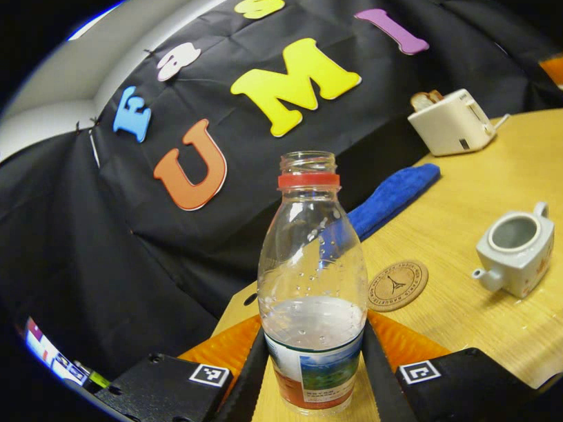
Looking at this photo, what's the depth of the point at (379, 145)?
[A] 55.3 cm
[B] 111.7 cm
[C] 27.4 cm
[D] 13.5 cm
A
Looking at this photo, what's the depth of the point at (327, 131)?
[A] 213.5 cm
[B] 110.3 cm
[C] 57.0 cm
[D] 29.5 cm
C
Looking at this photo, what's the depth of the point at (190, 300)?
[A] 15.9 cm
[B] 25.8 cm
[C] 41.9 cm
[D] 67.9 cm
D
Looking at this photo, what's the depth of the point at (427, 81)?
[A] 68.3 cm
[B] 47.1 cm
B
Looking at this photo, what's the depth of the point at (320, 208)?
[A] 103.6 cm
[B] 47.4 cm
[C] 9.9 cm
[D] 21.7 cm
C
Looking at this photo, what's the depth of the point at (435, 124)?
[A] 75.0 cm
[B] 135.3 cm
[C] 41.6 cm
C
